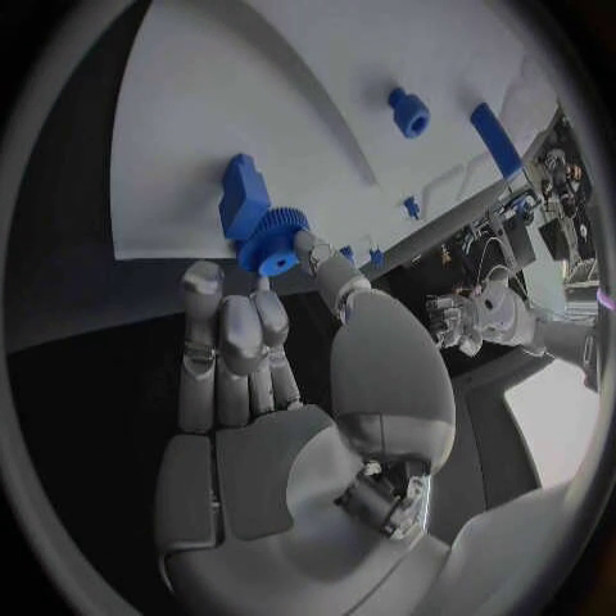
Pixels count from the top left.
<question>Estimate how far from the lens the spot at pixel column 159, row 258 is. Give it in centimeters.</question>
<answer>Its depth is about 9.7 centimeters.</answer>
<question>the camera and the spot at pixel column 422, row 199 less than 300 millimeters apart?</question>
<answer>Yes.</answer>
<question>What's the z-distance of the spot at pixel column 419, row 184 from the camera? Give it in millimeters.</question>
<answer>Around 134 millimeters.</answer>
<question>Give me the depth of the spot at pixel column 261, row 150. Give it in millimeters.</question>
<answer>That's 67 millimeters.</answer>
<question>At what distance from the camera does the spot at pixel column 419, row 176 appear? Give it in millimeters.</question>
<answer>That's 121 millimeters.</answer>
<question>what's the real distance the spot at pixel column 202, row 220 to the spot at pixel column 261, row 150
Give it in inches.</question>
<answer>approx 2.0 inches</answer>
